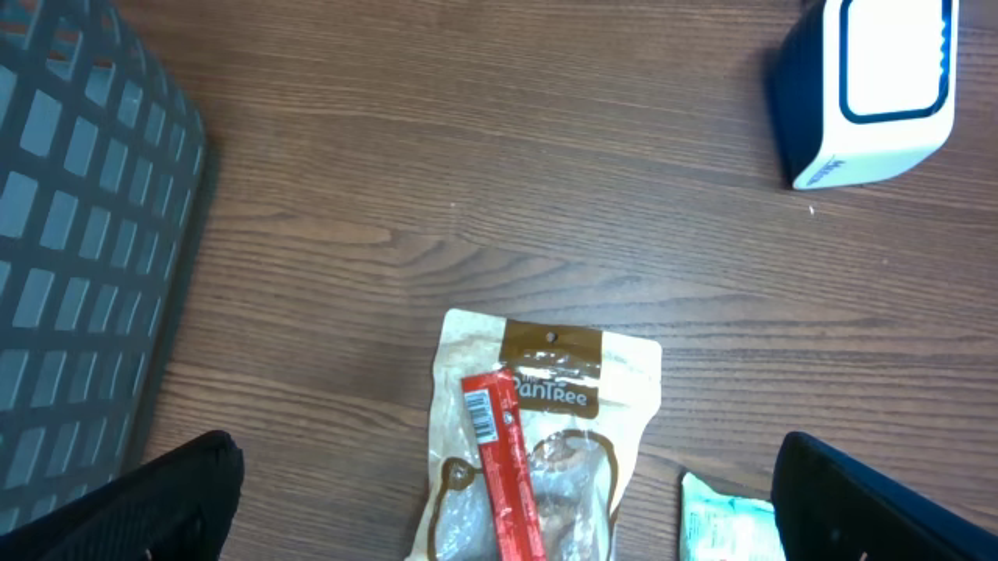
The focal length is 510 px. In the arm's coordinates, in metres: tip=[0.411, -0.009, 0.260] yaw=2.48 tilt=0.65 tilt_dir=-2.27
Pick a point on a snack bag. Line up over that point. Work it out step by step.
Snack bag: pixel (587, 371)
Going straight down, the gripper lands at: (488, 406)
Offset right in the image ~ 0.067 m
Offset up in the image ~ 0.023 m
Image right, in the arm's axes = (cos(yaw), sin(yaw)) = (cos(2.48), sin(2.48)) = (-0.789, 0.614)
Image up, in the arm's axes = (-sin(yaw), cos(yaw)) = (-0.614, -0.789)
Move = offset right * image right + offset up * image up = 0.067 * (-0.789, 0.614) + 0.023 * (-0.614, -0.789) = (-0.067, 0.023) m
New position = tip + move = (0.411, -0.009) + (-0.067, 0.023) = (0.344, 0.014) m
Distance to move = sqrt((-0.067)**2 + 0.023**2) = 0.071 m
Already lined up (within 0.02 m)? 0.071 >= 0.02, so no
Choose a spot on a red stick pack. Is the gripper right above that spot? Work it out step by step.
Red stick pack: pixel (490, 402)
Going straight down, the gripper lands at: (488, 406)
Offset right in the image ~ 0.002 m
Offset up in the image ~ 0.003 m
Image right, in the arm's axes = (cos(yaw), sin(yaw)) = (cos(2.48), sin(2.48)) = (-0.789, 0.614)
Image up, in the arm's axes = (-sin(yaw), cos(yaw)) = (-0.614, -0.789)
Move = offset right * image right + offset up * image up = 0.002 * (-0.789, 0.614) + 0.003 * (-0.614, -0.789) = (-0.003, -0.001) m
New position = tip + move = (0.411, -0.009) + (-0.003, -0.001) = (0.408, -0.010) m
Distance to move = sqrt((-0.003)**2 + (-0.001)**2) = 0.003 m
Lined up (within 0.02 m)? 0.003 < 0.02, so yes
